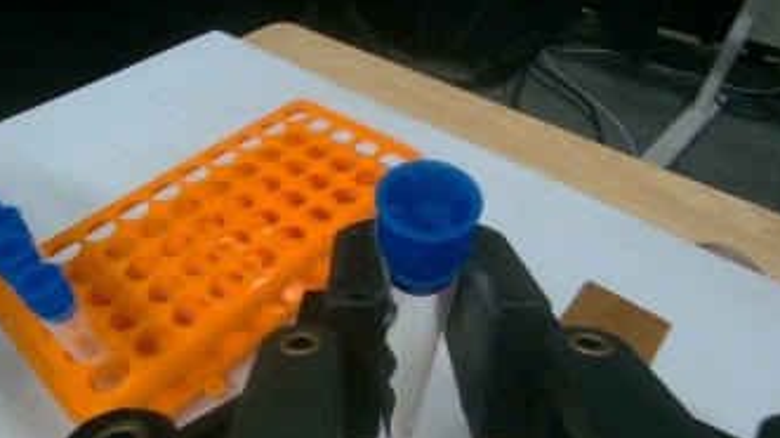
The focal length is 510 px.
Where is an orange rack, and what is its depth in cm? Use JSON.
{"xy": [194, 260], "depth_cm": 28.1}
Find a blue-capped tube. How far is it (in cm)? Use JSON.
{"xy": [430, 198], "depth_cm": 7.1}
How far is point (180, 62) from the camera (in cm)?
54.1
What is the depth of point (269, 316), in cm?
28.3
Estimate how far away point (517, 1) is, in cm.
154.5
